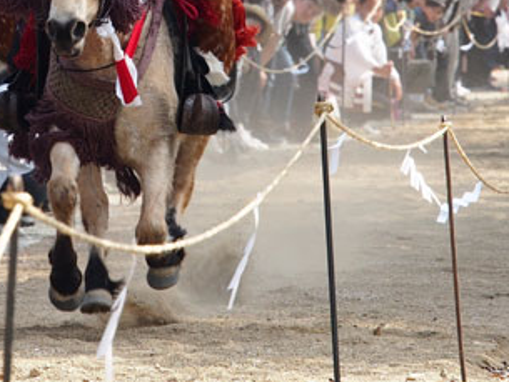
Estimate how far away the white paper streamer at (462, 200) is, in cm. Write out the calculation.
Edges: (436, 218), (482, 187)
True size: about 37.4 cm
Size in the image = sqrt((482 - 436)^2 + (218 - 187)^2) = 55 px
Focal length: about 3060 px
Distance from the camera = focal length * true size / size in the image = 3060 * 37.4 / 55 = 2080.8 cm
